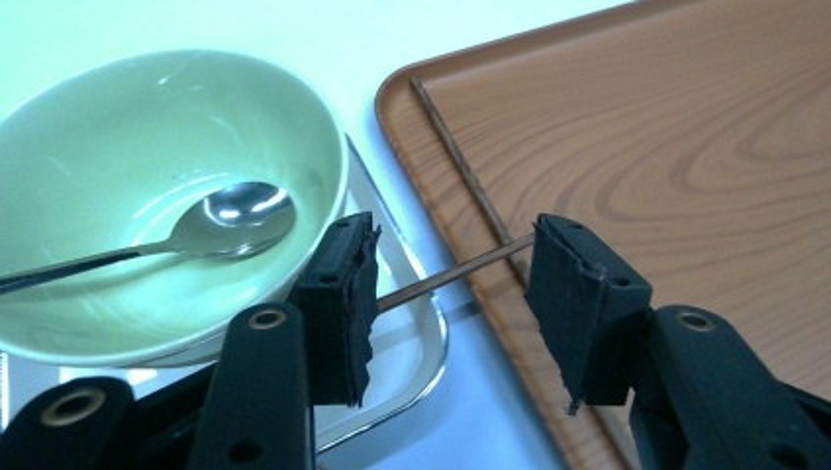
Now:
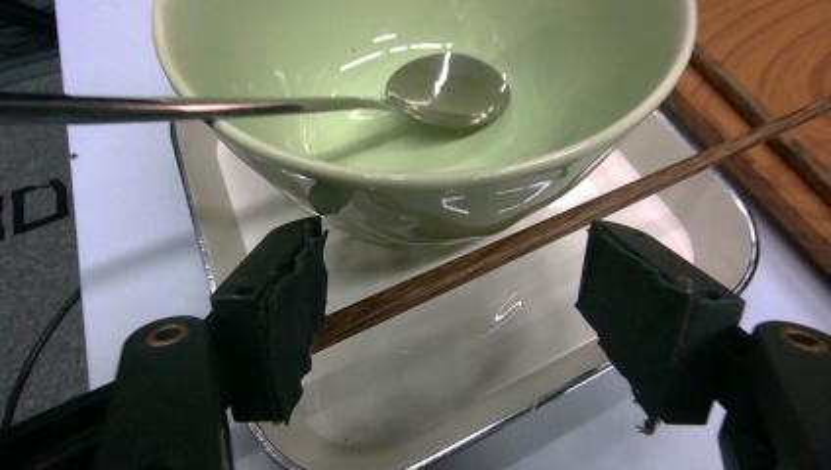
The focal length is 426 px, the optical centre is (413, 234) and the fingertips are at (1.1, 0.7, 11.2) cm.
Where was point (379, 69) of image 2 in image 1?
[172, 209]
